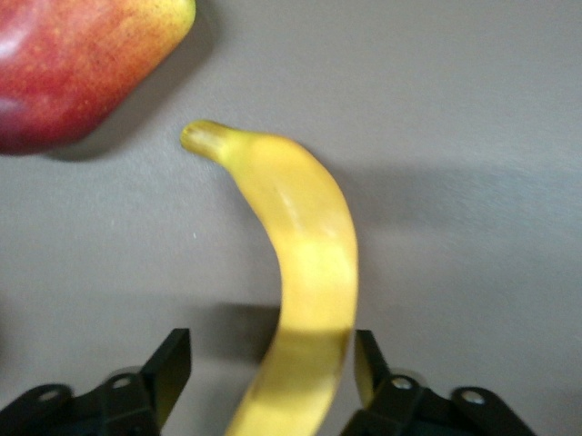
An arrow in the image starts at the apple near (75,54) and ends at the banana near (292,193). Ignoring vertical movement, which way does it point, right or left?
right

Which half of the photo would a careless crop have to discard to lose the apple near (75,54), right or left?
left

